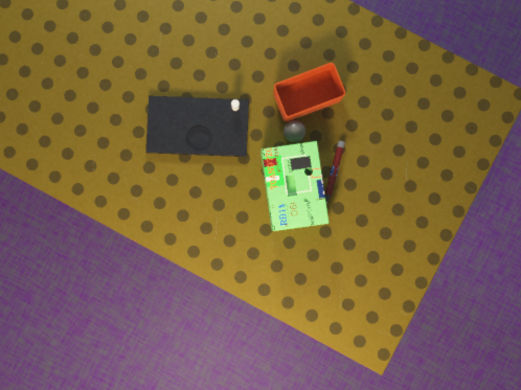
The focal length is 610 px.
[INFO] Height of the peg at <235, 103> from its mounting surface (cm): 3
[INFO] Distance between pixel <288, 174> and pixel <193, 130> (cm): 22
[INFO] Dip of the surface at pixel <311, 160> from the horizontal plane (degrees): 0
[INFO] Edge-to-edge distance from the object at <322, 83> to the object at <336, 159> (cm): 7
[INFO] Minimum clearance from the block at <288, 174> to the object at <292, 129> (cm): 1
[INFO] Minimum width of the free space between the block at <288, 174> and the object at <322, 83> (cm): 6
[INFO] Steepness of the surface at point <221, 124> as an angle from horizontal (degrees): 0
